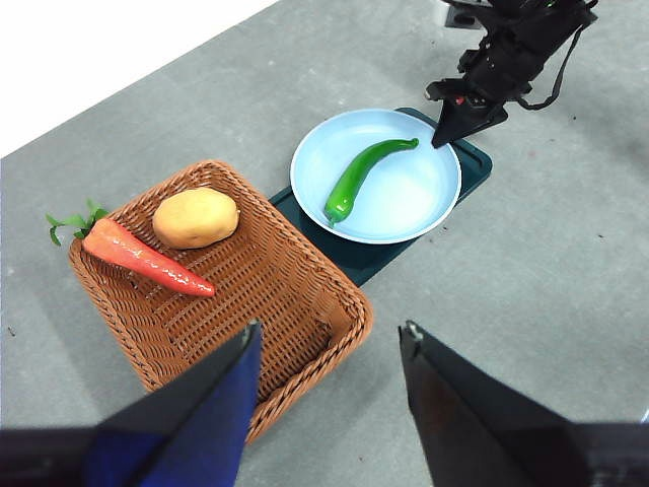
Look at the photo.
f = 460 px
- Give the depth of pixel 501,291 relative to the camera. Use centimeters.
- Close to 48.4 centimeters.
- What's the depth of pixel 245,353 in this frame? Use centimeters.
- Depth: 11.1 centimeters.
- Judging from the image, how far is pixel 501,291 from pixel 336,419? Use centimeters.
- The distance is about 21.4 centimeters.
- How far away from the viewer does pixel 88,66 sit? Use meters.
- Maybe 0.676 meters.
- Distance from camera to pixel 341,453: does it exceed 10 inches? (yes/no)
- yes
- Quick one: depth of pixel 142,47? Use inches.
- Roughly 28.1 inches.
